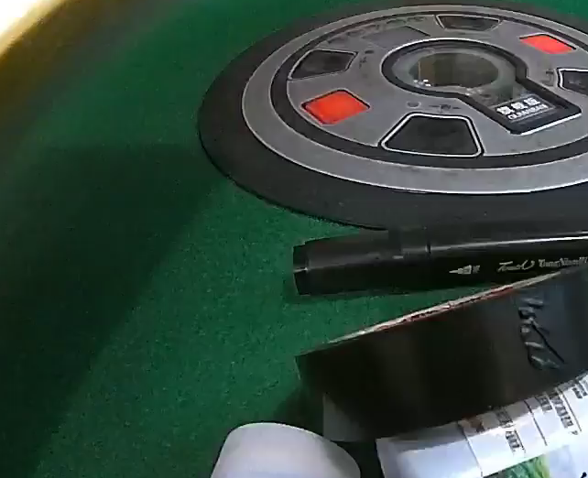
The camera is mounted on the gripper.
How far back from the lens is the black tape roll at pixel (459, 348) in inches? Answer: 2.9
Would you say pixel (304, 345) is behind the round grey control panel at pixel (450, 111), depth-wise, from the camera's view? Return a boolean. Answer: False
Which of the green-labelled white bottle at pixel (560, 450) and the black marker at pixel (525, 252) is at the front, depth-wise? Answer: green-labelled white bottle
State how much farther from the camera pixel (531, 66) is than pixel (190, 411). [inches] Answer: 4.2
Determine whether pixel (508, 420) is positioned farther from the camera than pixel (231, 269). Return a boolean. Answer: False
